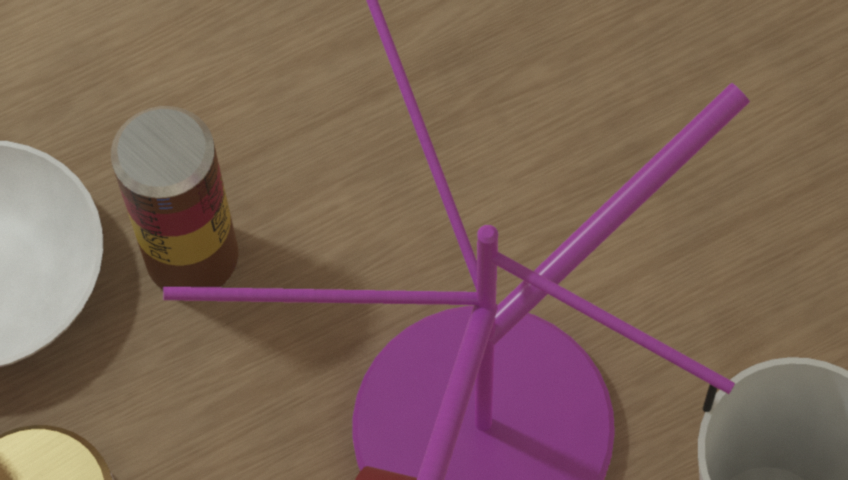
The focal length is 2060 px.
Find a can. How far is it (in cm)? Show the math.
Location: (175, 198)
Edge pixels: (127, 211), (224, 188)
Span in the image = sqrt((224 - 127)^2 + (211 - 188)^2) = 100 px
Actual span: about 5.2 cm
Distance = focal length * actual span / span in the image = 2060 * 5.2 / 100 = 107.1 cm
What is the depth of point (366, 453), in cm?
110.6
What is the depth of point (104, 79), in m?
1.225
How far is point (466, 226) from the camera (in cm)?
117.9
